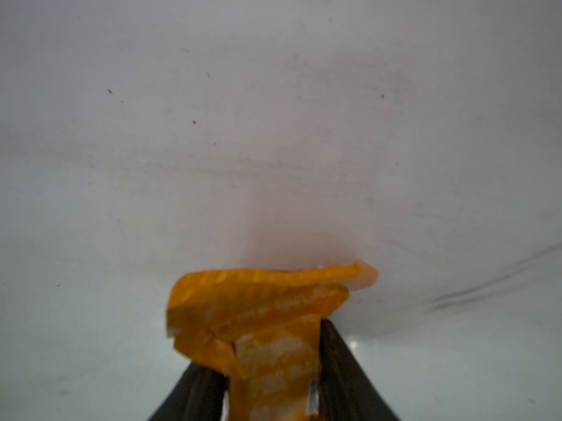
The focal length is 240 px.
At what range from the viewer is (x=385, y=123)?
3.31 inches

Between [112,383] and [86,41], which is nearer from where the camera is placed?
[86,41]

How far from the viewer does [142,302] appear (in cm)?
10.2

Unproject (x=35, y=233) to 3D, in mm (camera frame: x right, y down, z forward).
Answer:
(-106, 9, 97)

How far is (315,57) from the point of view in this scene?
0.080 meters

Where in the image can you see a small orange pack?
[263, 313]

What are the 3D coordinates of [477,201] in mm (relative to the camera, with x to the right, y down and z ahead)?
(71, -3, 88)

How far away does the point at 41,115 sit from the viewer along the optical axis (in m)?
0.087

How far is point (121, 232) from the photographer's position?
0.096 m

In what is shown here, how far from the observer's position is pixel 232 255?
96mm

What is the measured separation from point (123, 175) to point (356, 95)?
0.093m

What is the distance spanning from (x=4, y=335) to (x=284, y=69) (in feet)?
0.560

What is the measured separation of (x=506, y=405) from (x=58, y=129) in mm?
209

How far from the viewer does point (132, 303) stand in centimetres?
10.2

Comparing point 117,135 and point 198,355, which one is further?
point 117,135

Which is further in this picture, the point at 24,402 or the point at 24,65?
the point at 24,402

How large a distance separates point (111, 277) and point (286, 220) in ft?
0.259

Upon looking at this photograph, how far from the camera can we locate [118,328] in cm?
10.5
